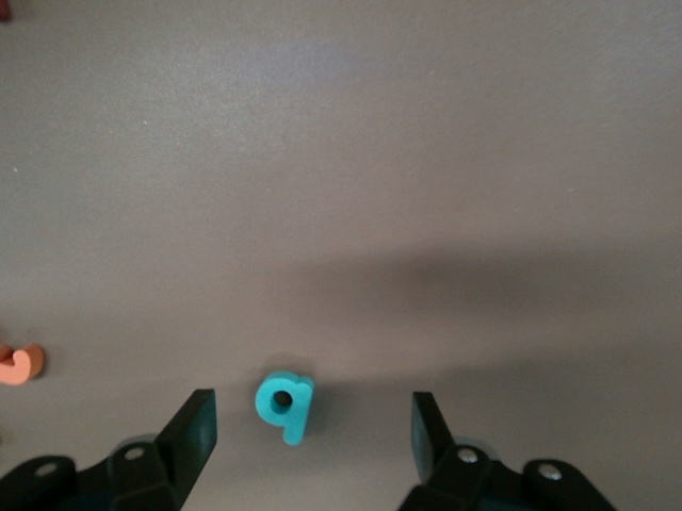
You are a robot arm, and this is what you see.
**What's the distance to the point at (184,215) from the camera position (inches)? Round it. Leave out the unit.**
7

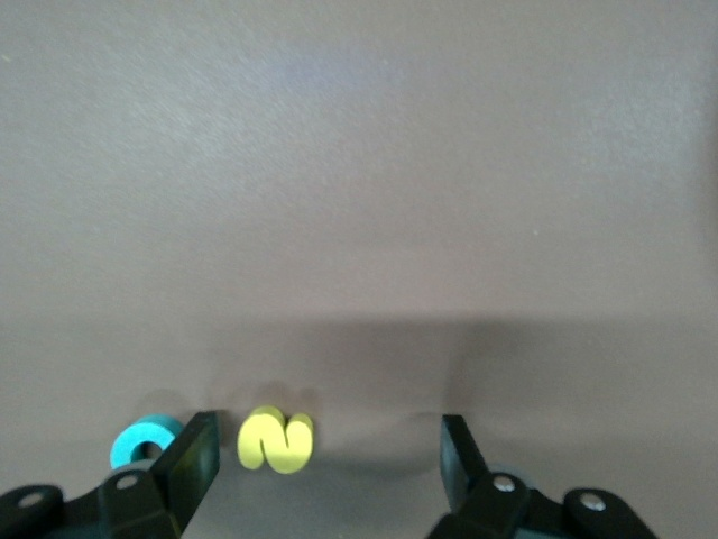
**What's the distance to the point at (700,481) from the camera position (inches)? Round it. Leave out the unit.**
6

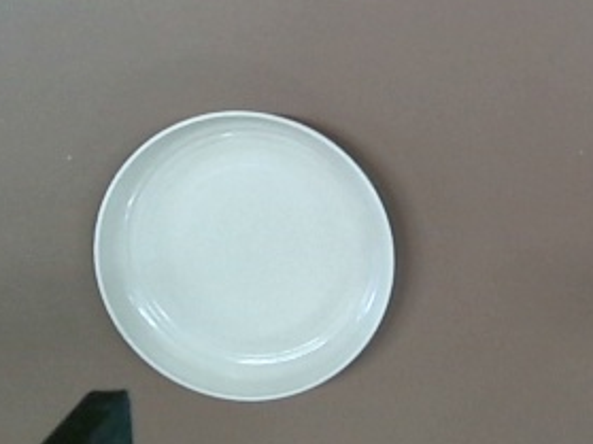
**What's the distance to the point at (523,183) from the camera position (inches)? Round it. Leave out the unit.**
21

